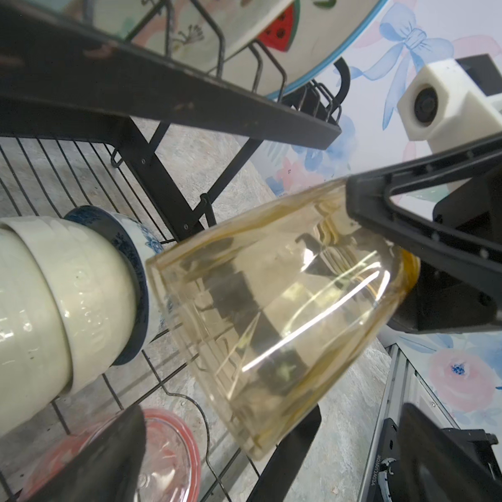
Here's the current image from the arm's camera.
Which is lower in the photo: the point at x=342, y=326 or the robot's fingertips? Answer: In the photo, the robot's fingertips appear lower than the point at x=342, y=326.
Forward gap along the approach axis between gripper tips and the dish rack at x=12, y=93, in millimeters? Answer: Roughly 6 millimeters ahead of the tips.
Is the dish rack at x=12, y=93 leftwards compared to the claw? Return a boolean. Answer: True
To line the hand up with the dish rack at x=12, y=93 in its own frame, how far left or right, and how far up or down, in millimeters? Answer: Go 53 millimeters left and 90 millimeters up.
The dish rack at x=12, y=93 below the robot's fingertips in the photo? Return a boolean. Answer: False.
